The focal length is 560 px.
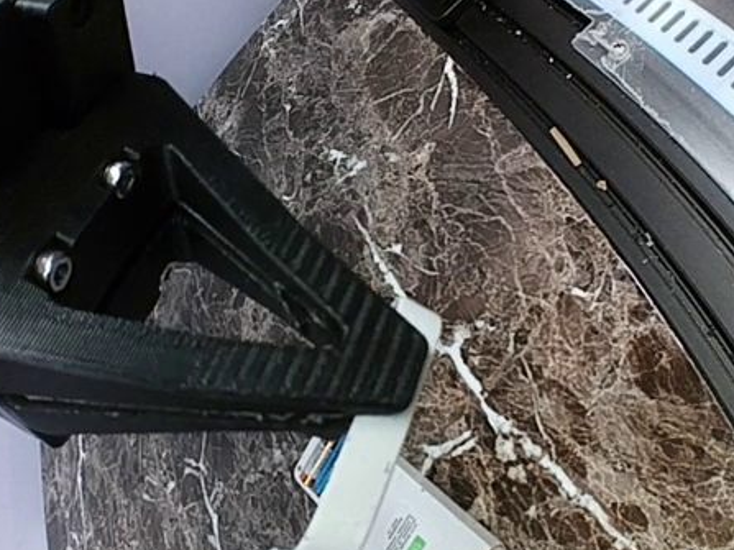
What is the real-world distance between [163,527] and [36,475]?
380 mm

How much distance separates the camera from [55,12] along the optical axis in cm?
7.5

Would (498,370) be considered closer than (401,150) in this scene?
Yes

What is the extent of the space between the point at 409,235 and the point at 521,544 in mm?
188

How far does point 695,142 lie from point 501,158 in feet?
0.366

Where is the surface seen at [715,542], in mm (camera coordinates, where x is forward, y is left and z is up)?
(183, -144, -107)

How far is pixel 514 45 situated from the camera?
0.326 meters

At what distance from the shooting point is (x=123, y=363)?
3.09 inches

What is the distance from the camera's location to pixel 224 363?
84 mm

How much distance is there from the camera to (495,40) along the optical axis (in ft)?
1.105

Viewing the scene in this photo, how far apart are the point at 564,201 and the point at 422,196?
0.308 ft

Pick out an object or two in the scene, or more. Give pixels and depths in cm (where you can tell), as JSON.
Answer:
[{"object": "remote control", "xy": [347, 522], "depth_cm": 8.6}, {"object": "table", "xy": [524, 284], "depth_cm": 28.0}, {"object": "blue battery", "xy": [325, 460]}]

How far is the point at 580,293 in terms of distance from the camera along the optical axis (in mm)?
258

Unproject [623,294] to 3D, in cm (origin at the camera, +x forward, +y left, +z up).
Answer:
(24.4, -11.9, -0.9)

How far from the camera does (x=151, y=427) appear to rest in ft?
0.314

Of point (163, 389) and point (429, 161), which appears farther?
point (429, 161)

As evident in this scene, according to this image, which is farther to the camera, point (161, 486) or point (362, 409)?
point (161, 486)

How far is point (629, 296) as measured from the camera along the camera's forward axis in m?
0.242
